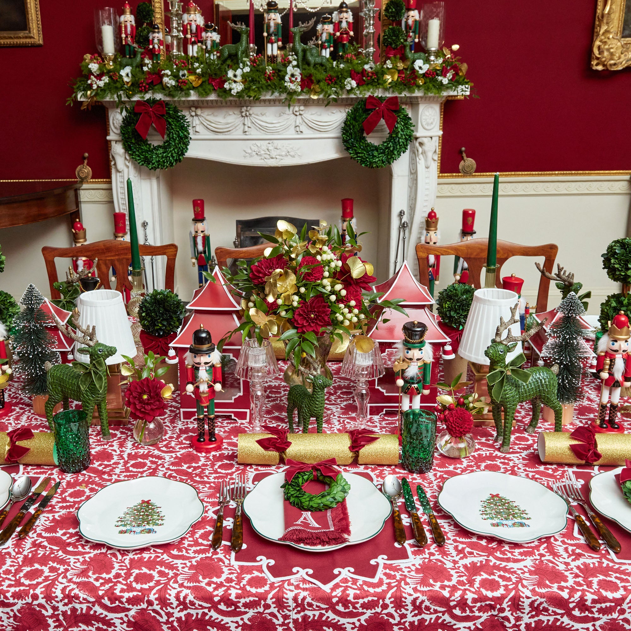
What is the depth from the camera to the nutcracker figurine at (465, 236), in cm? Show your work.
Opposite edges: (470, 208), (459, 282)
Real size across the view ≈ 33.6 cm
Size in the image = √((470 − 459)² + (282 − 208)²) = 75 px
Focal length ≈ 570 px
Depth = focal length × real size / size in the image = 570 × 33.6 / 75 = 255.4 cm
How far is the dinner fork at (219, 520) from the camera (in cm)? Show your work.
Opposite edges: (227, 480), (216, 549)
Real size across the view ≈ 11.7 cm
Size in the image = √((227 − 216)² + (549 − 480)²) = 70 px
Depth = focal length × real size / size in the image = 570 × 11.7 / 70 = 95.3 cm
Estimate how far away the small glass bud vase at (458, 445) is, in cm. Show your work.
Opposite edges: (435, 441), (475, 447)
Real size across the view ≈ 8.0 cm
Size in the image = √((475 − 435)² + (447 − 441)²) = 40 px
Depth = focal length × real size / size in the image = 570 × 8.0 / 40 = 114.0 cm
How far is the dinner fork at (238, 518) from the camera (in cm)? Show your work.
Opposite edges: (240, 474), (235, 551)
Real size across the view ≈ 13.2 cm
Size in the image = √((240 − 235)² + (551 − 474)²) = 77 px
Depth = focal length × real size / size in the image = 570 × 13.2 / 77 = 97.7 cm
